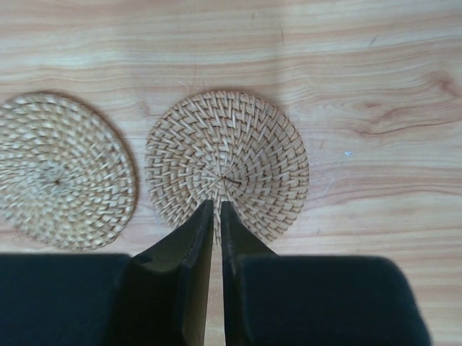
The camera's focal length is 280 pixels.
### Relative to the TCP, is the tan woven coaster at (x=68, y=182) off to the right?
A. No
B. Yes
A

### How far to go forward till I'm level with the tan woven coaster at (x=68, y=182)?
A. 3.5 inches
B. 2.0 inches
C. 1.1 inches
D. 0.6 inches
C

